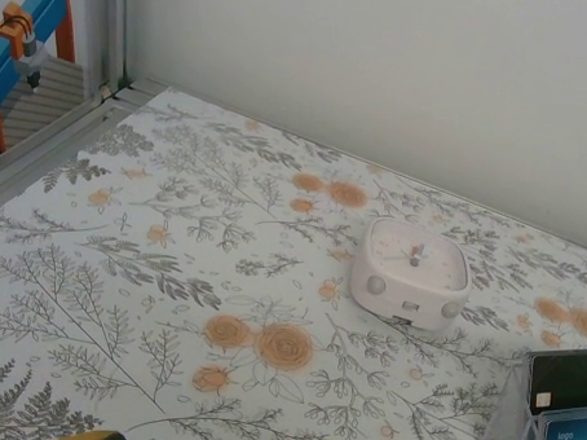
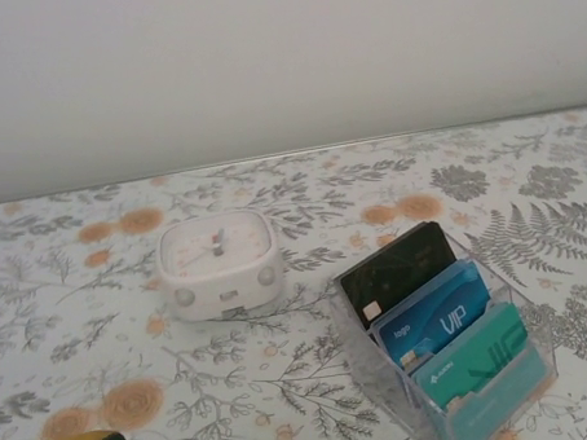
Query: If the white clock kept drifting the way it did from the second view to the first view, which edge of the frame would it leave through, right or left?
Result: right
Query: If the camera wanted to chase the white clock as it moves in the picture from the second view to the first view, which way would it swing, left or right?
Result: right
